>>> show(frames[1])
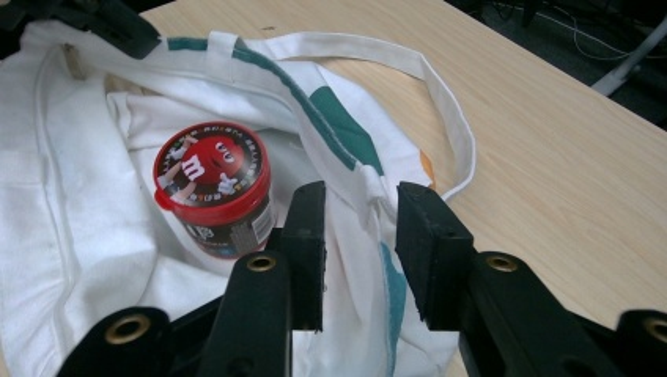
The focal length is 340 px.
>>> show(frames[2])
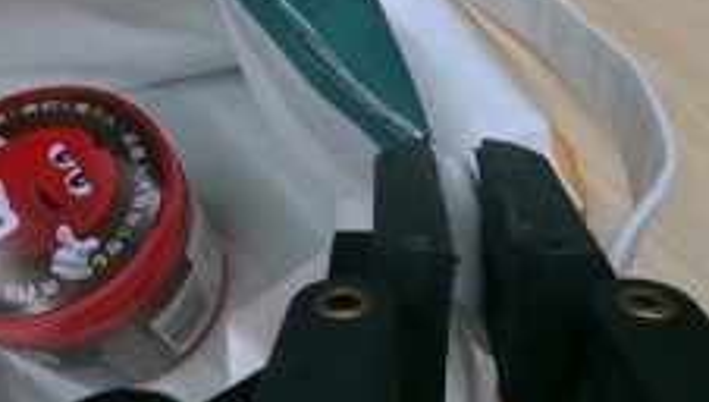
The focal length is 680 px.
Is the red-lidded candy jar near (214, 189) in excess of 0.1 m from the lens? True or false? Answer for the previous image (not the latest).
True.
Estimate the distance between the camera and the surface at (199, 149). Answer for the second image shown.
The surface at (199, 149) sits 0.256 m from the camera.
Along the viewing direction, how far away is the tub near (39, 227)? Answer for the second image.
The distance between the lens and the tub near (39, 227) is 0.161 m.
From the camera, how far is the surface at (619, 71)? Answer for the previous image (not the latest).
Measured from the camera, the surface at (619, 71) is 1.337 m away.
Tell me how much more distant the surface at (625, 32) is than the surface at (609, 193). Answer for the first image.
The extra depth of the surface at (625, 32) over the surface at (609, 193) is 1.246 m.
